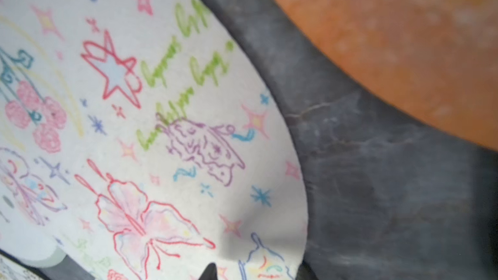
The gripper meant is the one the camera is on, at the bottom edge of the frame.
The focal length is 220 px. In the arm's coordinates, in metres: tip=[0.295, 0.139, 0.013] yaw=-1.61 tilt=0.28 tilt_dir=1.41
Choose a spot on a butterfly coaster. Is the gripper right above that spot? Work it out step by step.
Butterfly coaster: at (145, 132)
Going straight down, the gripper lands at: (257, 271)
Offset right in the picture ≈ -0.045 m
Offset up in the picture ≈ 0.058 m
Picture right, in the arm's axes = (cos(yaw), sin(yaw)) = (cos(-1.61), sin(-1.61)) = (-0.039, -0.999)
Picture up, in the arm's axes = (-sin(yaw), cos(yaw)) = (0.999, -0.039)
Move = offset right · picture right + offset up · picture up = -0.045 · (-0.039, -0.999) + 0.058 · (0.999, -0.039) = (0.060, 0.043) m
New position = tip + move = (0.295, 0.139) + (0.060, 0.043) = (0.355, 0.182) m
Distance to move = √(0.060² + 0.043²) = 0.074 m
Lined up (within 0.02 m)? 0.074 ≥ 0.02, so no
